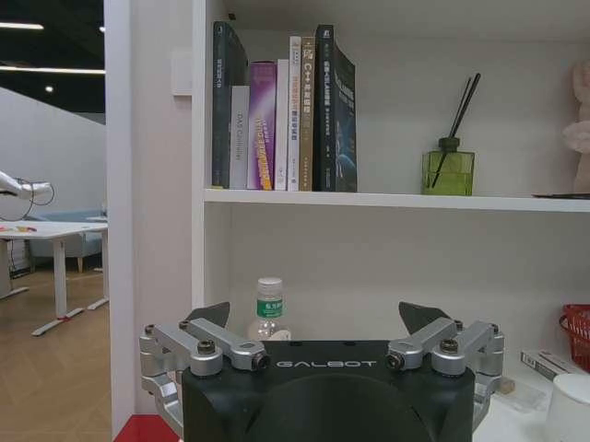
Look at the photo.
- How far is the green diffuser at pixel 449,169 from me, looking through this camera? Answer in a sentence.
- The green diffuser at pixel 449,169 is at a depth of 73 cm.
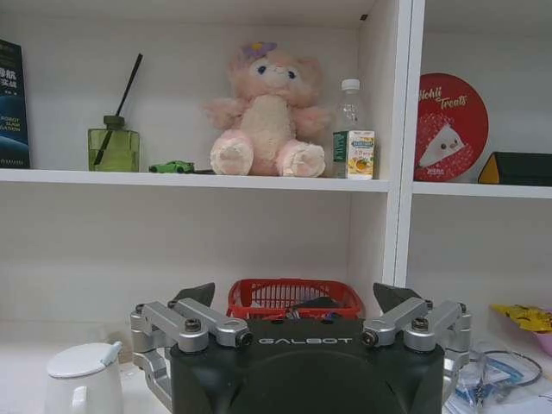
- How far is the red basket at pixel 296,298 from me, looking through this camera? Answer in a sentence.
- The red basket at pixel 296,298 is at a depth of 77 cm.
